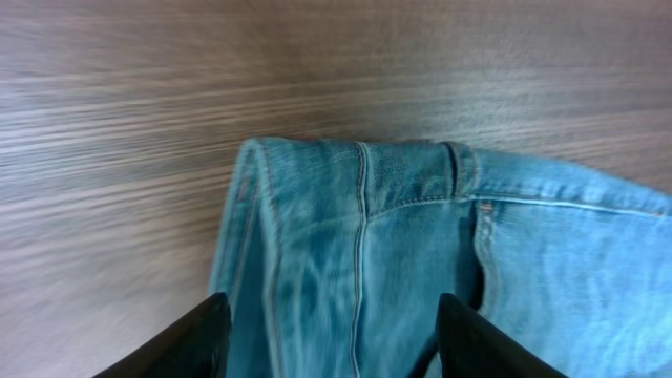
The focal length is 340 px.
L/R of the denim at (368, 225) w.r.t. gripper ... Right
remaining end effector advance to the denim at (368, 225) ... 0.043 m
